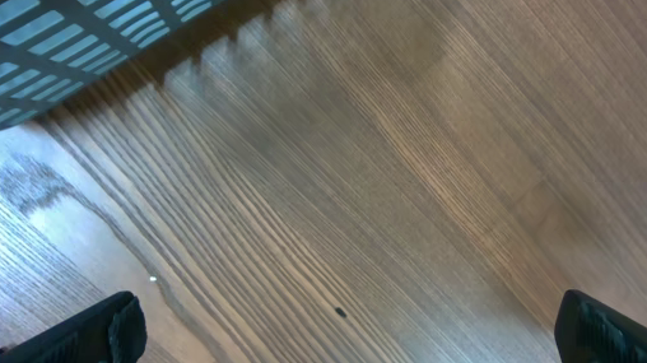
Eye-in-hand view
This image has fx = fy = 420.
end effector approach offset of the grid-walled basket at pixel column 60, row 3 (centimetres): 12
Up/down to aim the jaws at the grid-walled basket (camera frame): up
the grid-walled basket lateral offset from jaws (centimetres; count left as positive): +13
